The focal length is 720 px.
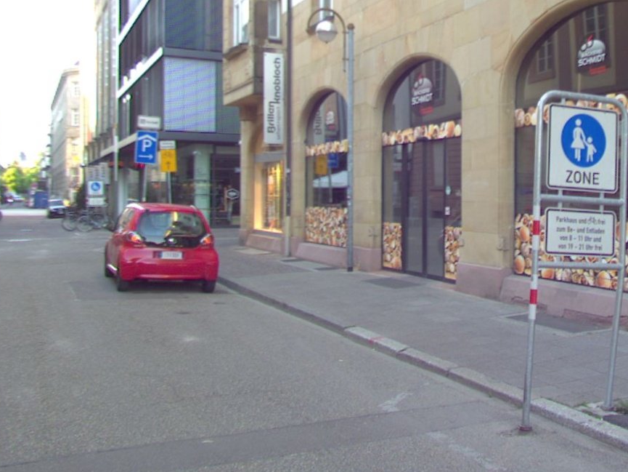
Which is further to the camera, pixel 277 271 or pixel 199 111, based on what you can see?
pixel 199 111

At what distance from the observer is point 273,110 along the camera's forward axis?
1769 centimetres

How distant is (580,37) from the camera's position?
32.9 ft

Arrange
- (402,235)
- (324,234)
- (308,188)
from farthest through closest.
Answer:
(308,188), (324,234), (402,235)

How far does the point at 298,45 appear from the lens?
1695 cm

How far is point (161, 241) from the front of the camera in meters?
12.3

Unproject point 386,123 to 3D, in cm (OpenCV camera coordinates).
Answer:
(139, -207, 1353)

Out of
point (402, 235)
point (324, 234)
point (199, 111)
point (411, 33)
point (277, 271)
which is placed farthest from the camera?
point (199, 111)

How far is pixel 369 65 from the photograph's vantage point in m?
13.4

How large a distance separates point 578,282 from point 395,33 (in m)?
5.85

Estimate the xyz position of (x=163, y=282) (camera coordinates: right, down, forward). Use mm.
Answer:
(-2463, 737, 12534)

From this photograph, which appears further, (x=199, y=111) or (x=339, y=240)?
(x=199, y=111)

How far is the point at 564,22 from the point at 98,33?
196 ft

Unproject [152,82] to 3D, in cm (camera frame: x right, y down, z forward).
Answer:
(-751, -708, 3494)

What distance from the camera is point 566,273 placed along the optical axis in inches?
344

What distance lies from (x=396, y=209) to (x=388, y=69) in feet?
8.56

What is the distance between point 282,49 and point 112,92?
38488 millimetres

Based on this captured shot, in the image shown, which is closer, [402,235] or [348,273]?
[402,235]

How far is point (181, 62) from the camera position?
32.5 metres

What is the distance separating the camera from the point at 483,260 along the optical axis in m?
10.1

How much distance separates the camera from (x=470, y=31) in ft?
33.5

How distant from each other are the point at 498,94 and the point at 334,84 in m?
5.88

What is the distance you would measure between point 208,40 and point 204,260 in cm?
2293
